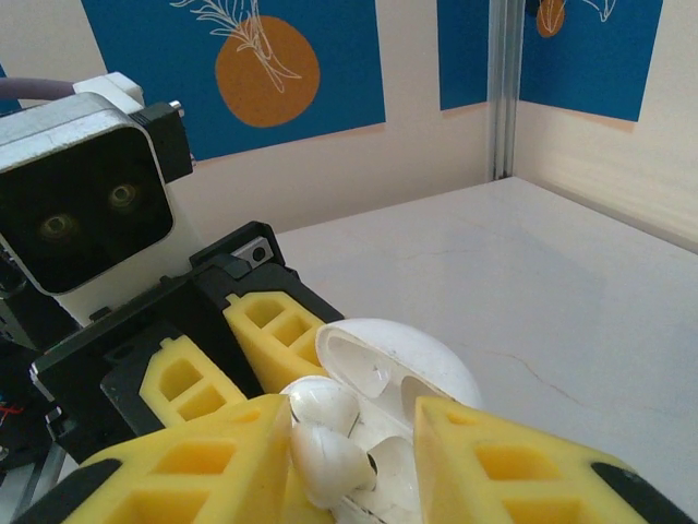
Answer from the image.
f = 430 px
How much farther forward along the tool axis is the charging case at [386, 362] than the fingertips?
0.3 inches
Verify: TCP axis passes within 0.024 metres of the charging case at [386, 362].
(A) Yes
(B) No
A
